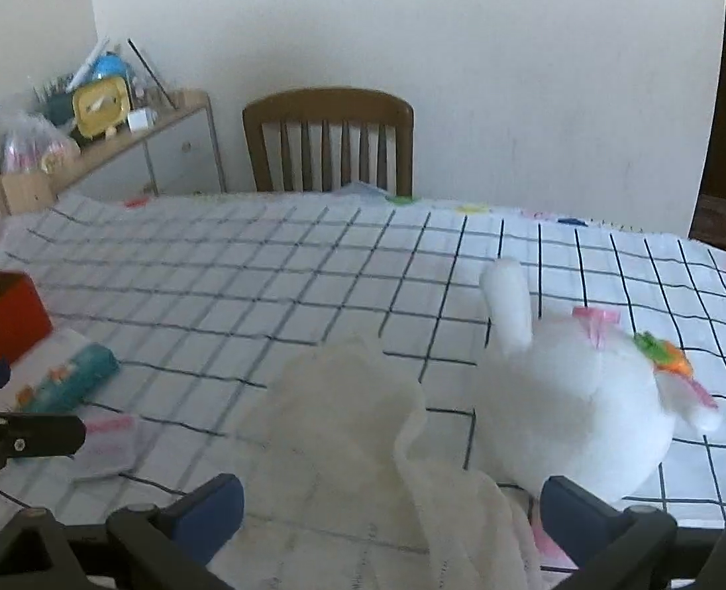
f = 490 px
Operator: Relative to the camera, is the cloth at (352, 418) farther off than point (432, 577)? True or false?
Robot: true
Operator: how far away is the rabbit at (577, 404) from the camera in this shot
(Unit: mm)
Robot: around 187 mm
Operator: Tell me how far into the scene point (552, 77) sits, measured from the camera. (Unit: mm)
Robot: around 1007 mm
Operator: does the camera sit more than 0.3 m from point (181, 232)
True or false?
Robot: true
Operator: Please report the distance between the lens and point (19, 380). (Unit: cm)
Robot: around 31.3 cm
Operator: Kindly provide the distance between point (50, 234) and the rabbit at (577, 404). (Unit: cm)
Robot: around 67.7 cm
